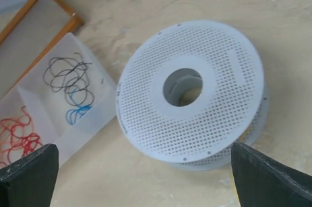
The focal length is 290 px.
Determine whether the spool near (207, 114) is within 29 cm of the end-effector fingertips. Return a boolean. -> True
